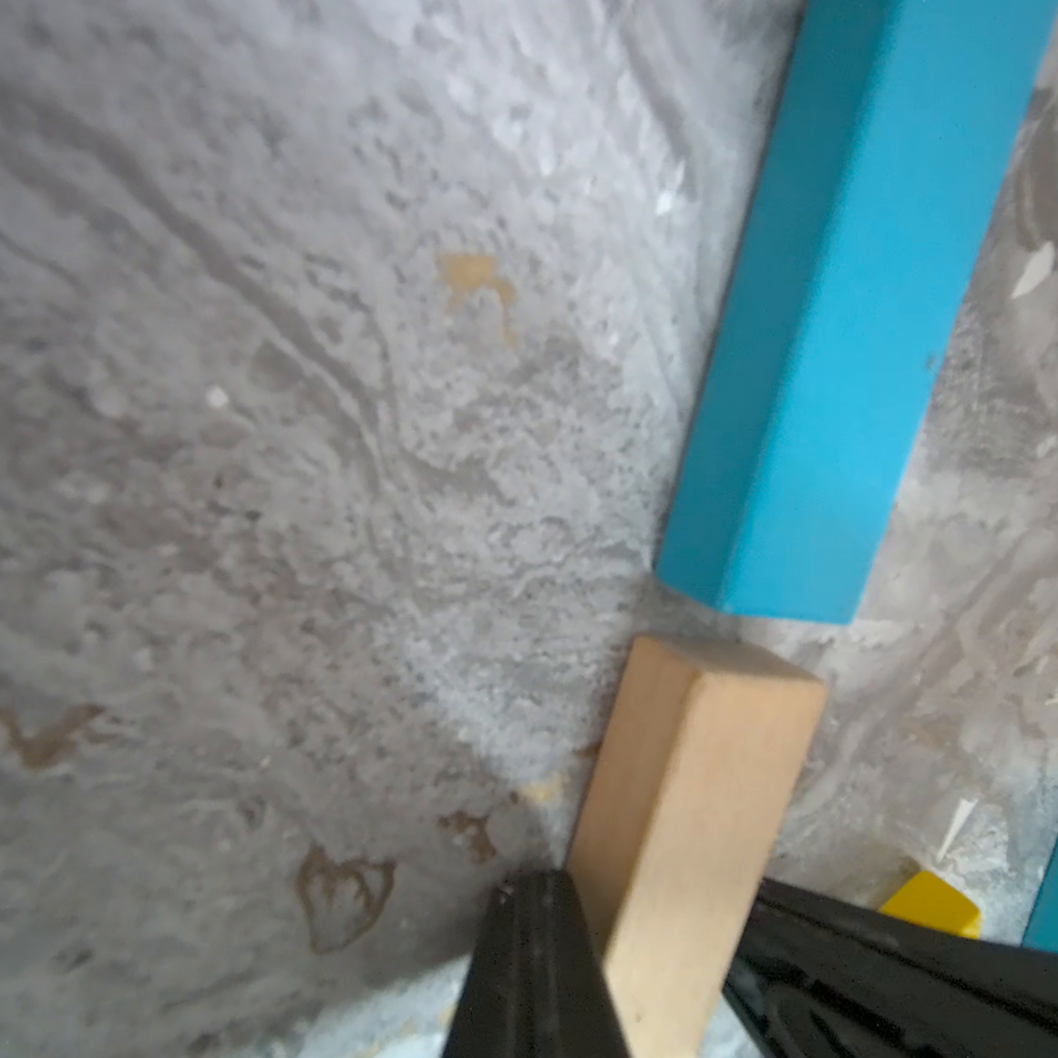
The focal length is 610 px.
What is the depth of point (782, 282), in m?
0.075
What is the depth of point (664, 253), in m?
0.077
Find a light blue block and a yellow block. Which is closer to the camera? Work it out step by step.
Light blue block: at (909, 82), depth ≈ 6.9 cm
Yellow block: at (927, 902), depth ≈ 15.6 cm
Depths: 6.9 < 15.6
Closer to the camera: light blue block
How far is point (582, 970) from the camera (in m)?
0.071
